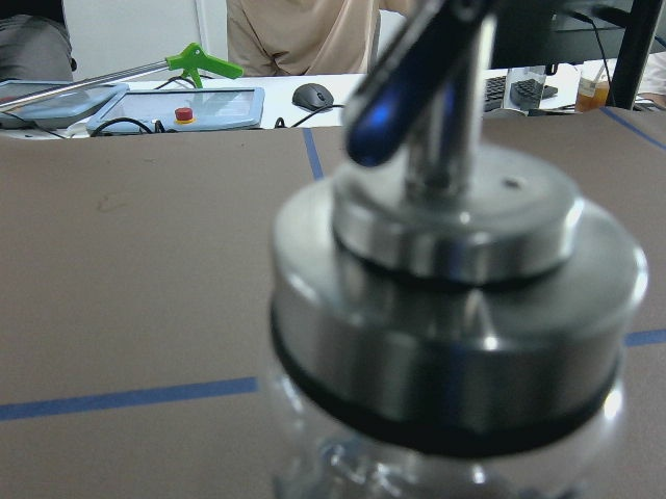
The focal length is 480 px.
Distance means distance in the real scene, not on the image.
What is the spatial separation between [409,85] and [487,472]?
0.560 feet

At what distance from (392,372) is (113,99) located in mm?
910

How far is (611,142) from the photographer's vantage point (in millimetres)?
559

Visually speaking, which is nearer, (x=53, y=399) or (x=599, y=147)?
(x=53, y=399)

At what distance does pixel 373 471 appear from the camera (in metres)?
0.211

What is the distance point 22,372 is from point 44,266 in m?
0.107

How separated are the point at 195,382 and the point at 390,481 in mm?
114

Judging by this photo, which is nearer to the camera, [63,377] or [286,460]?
[286,460]

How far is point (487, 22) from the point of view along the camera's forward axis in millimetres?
212

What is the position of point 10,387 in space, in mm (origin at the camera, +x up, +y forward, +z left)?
(-73, 252, 170)

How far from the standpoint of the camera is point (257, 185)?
0.458 m

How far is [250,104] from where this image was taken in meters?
0.916

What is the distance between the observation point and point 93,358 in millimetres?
270

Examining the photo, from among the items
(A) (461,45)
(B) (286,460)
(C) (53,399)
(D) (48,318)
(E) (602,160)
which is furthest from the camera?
(E) (602,160)

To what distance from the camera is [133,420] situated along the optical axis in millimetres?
236

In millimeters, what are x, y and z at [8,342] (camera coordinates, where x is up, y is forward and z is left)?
(-55, 280, 190)

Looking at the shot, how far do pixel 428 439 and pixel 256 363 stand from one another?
0.334ft

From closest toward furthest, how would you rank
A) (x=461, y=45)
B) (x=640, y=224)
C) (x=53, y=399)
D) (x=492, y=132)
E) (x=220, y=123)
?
(x=461, y=45) → (x=53, y=399) → (x=640, y=224) → (x=492, y=132) → (x=220, y=123)

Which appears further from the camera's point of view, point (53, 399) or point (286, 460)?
point (53, 399)

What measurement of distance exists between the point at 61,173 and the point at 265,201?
0.708 ft

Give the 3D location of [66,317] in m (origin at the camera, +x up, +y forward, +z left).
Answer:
(-0.043, 0.298, 0.167)

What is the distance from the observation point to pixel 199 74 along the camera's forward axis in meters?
1.053

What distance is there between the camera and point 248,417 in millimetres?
238
